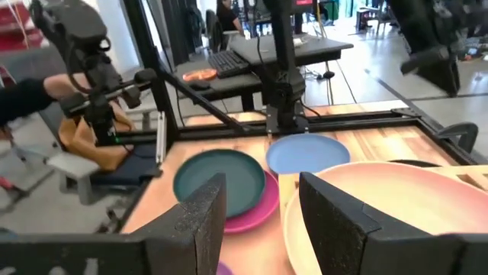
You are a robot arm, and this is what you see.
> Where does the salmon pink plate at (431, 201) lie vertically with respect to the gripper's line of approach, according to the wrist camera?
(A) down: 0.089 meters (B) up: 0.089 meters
A
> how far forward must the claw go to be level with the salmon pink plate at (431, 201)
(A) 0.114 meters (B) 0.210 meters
A
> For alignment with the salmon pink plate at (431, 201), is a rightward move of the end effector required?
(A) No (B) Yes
B
